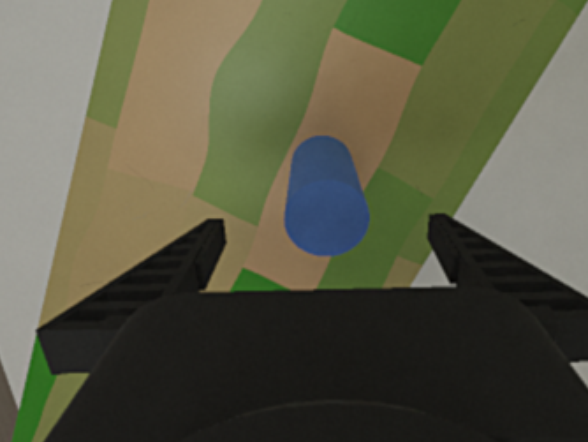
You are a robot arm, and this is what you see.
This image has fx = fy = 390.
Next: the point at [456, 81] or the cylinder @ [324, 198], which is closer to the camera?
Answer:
the cylinder @ [324, 198]
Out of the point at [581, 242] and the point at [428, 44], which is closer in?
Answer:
the point at [428, 44]
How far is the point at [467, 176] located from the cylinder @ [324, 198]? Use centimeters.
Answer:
11.5 cm
